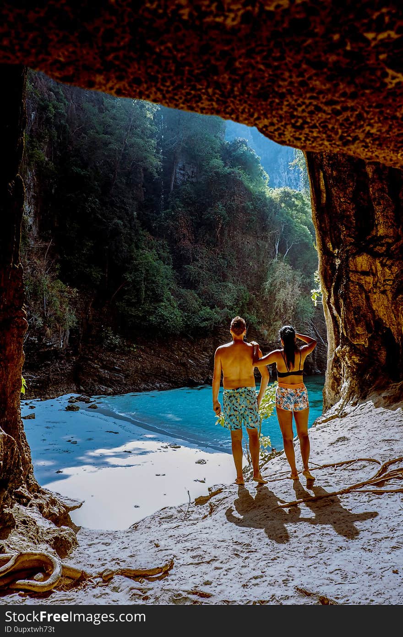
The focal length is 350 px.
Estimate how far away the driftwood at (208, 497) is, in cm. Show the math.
Edge pixels: (194, 503), (222, 491)
Actual size ≈ 35.4 cm
Size in pixels = √((222 − 194)² + (503 − 491)²) = 30 px
Distance = focal length × actual size / size in pixels = 350 × 35.4 / 30 = 413.0 cm
